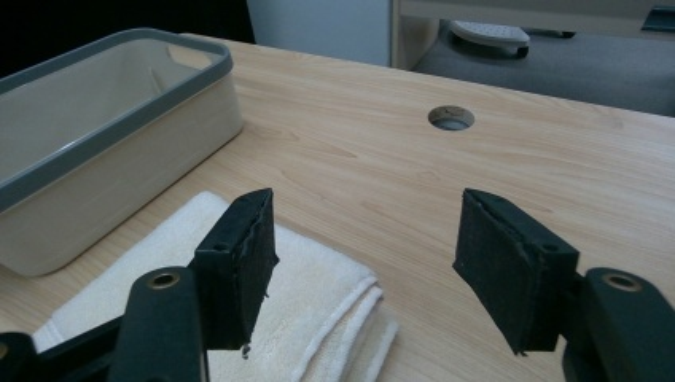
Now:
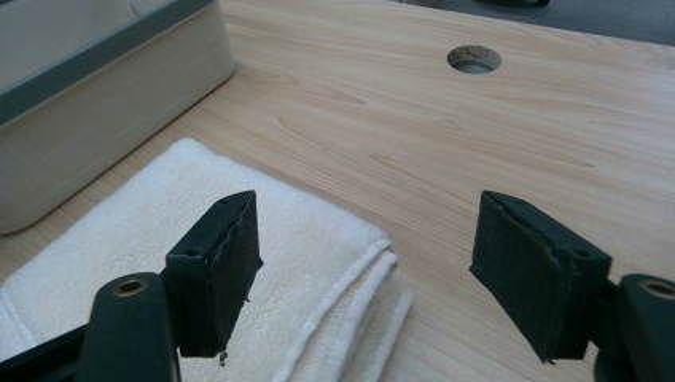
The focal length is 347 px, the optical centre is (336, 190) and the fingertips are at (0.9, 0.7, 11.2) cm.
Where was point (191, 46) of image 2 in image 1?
[207, 110]
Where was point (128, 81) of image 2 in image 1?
[153, 142]
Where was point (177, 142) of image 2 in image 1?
[197, 195]
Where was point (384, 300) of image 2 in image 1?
[373, 328]
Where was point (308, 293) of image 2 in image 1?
[309, 322]
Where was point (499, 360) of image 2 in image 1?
[472, 380]
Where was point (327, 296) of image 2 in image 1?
[325, 324]
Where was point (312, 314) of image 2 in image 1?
[313, 339]
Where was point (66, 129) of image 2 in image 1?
[100, 183]
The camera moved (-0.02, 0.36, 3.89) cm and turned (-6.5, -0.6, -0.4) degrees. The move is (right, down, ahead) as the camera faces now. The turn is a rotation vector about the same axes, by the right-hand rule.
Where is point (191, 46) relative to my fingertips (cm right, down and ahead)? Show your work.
Same point in image 1: (207, 110)
Lens distortion: small
With the camera's turn undone = (207, 110) rotated by (6.5, 0.6, 0.4) degrees = (208, 67)
Disparity in y = 67 - 46 = 21 px
Pixels from centre = 67 - 190 = -123 px
Depth = (focal length * move down - pixels from centre * move ahead) / disparity = (347 * 0.36 - (-123) * 3.89) / 21 = (124.92 - (-478.47)) / 21 = 603.39 / 21 = 28.7 cm
Right of the camera = (x - centre x) * depth / focal length = (191 - 336) * 28.7 / 347 = -12.0 cm
Down from the camera = (y - centre y) * depth / focal length = (46 - 190) * 28.7 / 347 = -11.9 cm
From the fingertips = (right, down, depth) - fingertips = (-12.0, -11.9, 28.7) - (0.9, 0.7, 11.2) = (-12.9, -12.6, 17.5) cm
Is that point where the fingertips would close? no
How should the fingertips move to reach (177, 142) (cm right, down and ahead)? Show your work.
Same point in image 1: (197, 195)
Lens distortion: small
With the camera's turn undone = (197, 195) rotated by (6.5, 0.6, 0.4) degrees = (201, 155)
Disparity in x = 201 - 177 = 24 px
Pixels from centre = 201 - 336 = -135 px
Depth = (focal length * move right - pixels from centre * move ahead) / disparity = (347 * (-0.02) - (-135) * 3.89) / 24 = (-6.94 - (-525.15)) / 24 = 518.21 / 24 = 21.6 cm
Right of the camera = (x - centre x) * depth / focal length = (177 - 336) * 21.6 / 347 = -9.9 cm
Down from the camera = (y - centre y) * depth / focal length = (142 - 190) * 21.6 / 347 = -3.0 cm
From the fingertips = (right, down, depth) - fingertips = (-9.9, -3.0, 21.6) - (0.9, 0.7, 11.2) = (-10.8, -3.7, 10.4) cm
Is that point where the fingertips would close? no
